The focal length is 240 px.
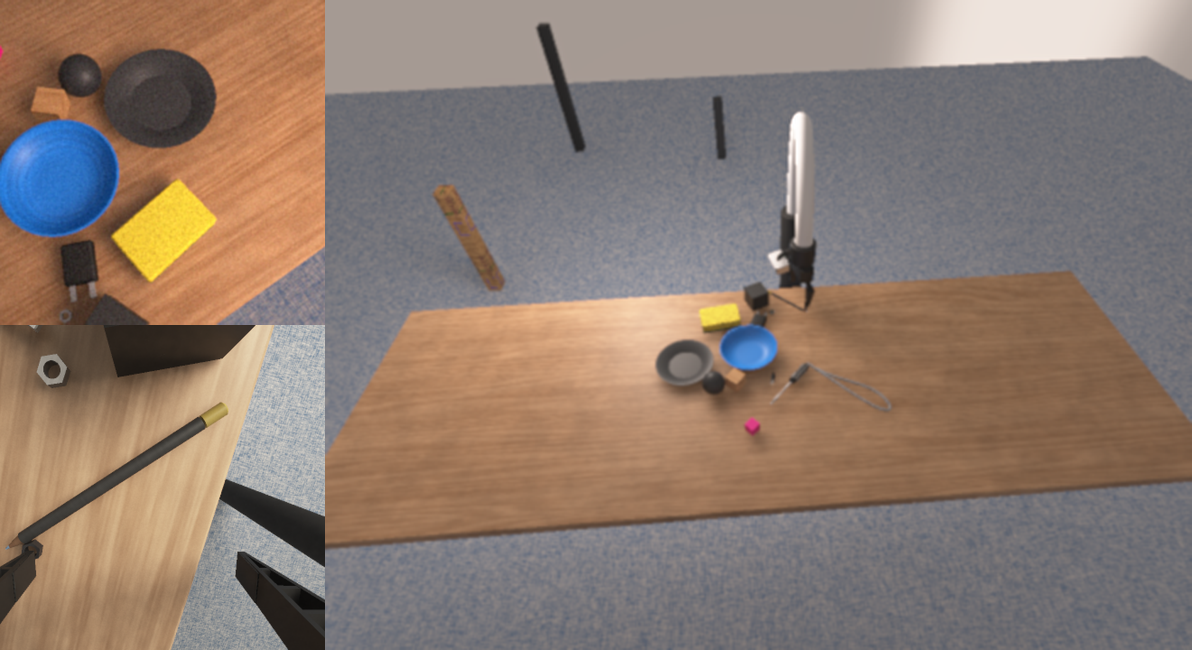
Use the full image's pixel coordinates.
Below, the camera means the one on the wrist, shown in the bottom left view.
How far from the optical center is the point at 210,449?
0.427 ft

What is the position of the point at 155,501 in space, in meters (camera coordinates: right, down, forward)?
(-0.005, 0.008, 0.132)

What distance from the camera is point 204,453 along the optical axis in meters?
0.13

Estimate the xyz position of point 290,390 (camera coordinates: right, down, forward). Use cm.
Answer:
(51.7, -40.0, 104.5)

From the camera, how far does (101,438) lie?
122 millimetres

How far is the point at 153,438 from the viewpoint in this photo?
12.6 centimetres

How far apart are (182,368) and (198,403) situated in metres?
0.02

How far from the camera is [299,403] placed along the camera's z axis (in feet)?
3.47

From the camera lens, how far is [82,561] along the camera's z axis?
0.13 m

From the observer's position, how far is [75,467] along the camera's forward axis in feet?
0.41

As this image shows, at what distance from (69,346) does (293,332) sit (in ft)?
3.88

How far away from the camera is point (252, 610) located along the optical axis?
3.984ft

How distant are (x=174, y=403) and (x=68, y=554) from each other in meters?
0.10

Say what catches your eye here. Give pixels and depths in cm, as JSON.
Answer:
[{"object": "nut", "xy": [35, 545], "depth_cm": 12.3}, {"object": "pen", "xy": [122, 474], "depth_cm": 12.0}]
